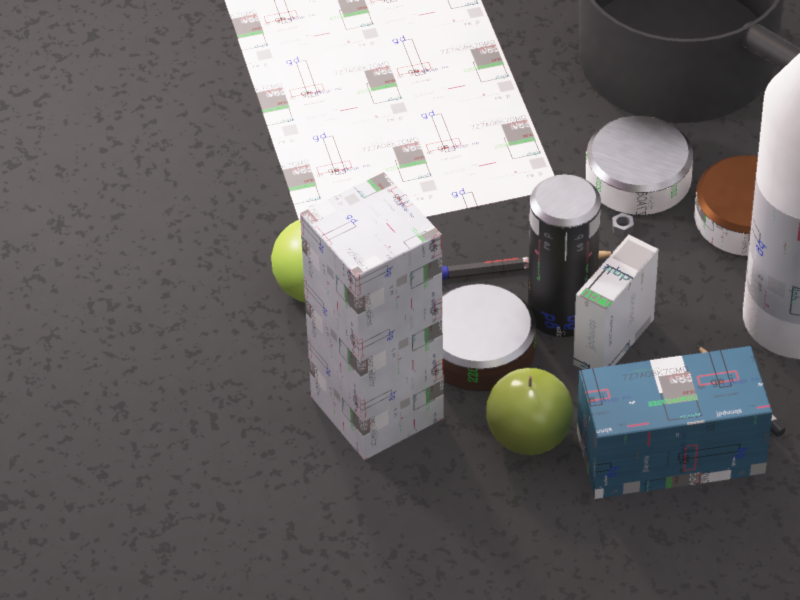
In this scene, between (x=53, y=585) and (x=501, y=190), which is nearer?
(x=53, y=585)

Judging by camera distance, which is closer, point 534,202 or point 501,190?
point 534,202

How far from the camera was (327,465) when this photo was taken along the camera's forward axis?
2294 mm

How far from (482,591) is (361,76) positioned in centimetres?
53.7

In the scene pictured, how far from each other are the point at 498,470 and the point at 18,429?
36.5 centimetres

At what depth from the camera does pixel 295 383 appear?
2347 millimetres

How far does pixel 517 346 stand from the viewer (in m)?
2.321

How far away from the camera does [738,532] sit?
2.245 metres

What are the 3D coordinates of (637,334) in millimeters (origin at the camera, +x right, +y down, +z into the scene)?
(183, 27, 2365)

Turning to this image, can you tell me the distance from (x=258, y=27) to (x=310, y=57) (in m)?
0.058

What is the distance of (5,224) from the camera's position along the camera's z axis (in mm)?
2462

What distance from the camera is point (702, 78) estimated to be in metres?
2.483

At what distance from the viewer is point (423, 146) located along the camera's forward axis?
2.510 m

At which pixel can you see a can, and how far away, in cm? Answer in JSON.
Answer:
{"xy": [561, 249], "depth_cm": 229.2}

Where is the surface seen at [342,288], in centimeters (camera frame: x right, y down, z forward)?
(-4.1, -0.8, 217.4)

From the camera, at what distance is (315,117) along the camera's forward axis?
2.534 m

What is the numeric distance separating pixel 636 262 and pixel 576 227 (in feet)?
0.213
